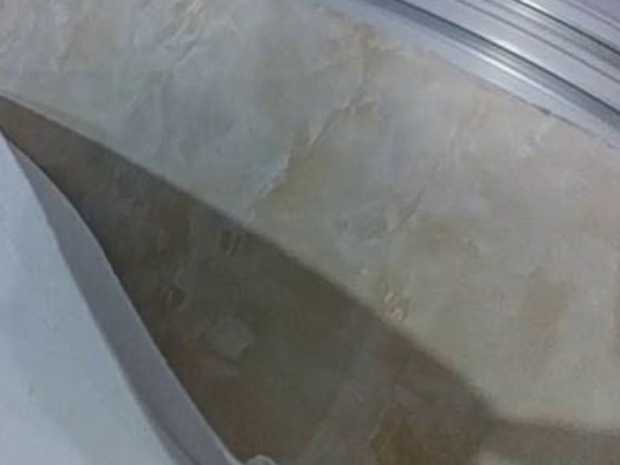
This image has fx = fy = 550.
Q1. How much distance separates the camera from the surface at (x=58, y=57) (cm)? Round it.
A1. approx. 23 cm

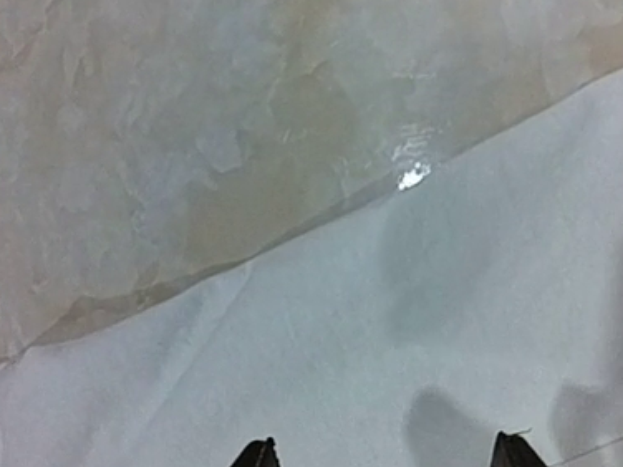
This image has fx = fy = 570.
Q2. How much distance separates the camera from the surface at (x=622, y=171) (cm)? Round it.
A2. approx. 15 cm

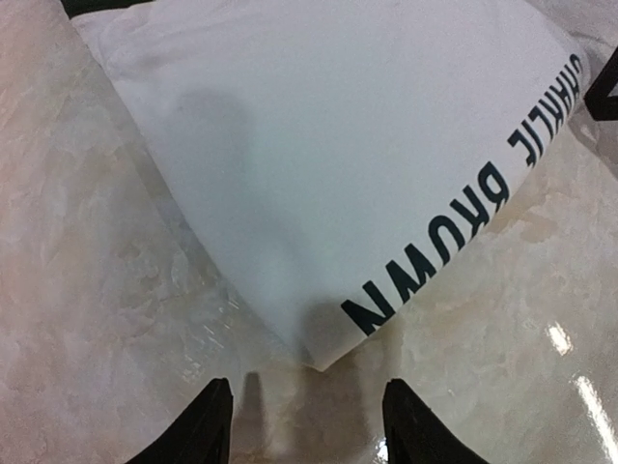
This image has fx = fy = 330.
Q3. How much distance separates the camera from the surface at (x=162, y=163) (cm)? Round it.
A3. approx. 14 cm

